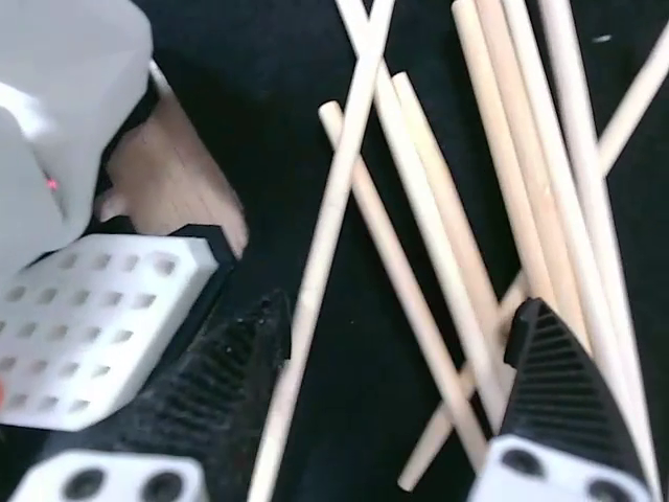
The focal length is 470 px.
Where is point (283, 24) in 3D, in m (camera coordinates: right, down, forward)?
(-0.016, -0.062, 0.130)

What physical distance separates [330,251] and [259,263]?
0.072 feet

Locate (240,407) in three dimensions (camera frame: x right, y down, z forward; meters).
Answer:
(-0.021, 0.031, 0.095)

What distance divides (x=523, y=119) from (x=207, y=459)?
0.104 metres

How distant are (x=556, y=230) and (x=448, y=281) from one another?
30 millimetres

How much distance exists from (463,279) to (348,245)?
32mm

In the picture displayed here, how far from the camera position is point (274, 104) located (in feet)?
0.431

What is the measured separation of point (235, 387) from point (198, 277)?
0.120 ft

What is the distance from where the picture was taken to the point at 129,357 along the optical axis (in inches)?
4.70

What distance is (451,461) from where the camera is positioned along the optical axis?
13.2 centimetres

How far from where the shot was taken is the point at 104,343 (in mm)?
120

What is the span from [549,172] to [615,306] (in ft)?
0.124

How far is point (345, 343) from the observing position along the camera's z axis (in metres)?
0.132

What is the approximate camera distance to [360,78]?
121mm

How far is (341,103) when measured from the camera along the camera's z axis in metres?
0.129

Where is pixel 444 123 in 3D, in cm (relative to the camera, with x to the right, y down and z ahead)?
(2.7, -3.4, 12.7)

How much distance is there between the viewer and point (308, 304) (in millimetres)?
127

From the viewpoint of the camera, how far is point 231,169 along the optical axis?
0.133m
